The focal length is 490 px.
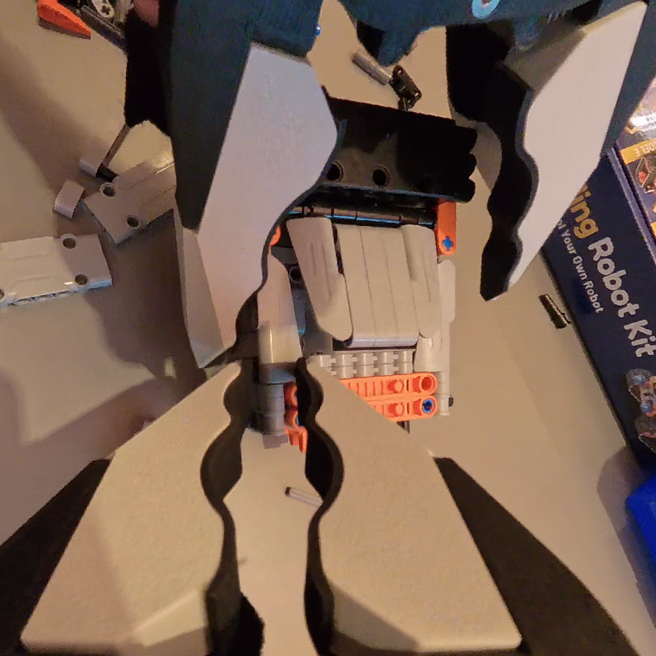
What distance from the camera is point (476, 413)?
0.287 meters

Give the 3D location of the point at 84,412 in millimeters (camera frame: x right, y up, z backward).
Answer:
(-102, -37, -193)

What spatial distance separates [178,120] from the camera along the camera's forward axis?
4.01 inches

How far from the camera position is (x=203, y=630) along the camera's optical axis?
63mm

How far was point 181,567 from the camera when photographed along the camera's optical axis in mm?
65

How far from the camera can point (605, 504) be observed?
0.313 metres

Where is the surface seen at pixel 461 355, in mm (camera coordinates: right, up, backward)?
(75, -20, -295)

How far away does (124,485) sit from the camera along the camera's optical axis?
0.080m

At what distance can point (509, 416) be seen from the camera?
0.977 feet

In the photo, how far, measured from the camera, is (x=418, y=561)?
71mm

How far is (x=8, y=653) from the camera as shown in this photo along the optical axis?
5.1cm
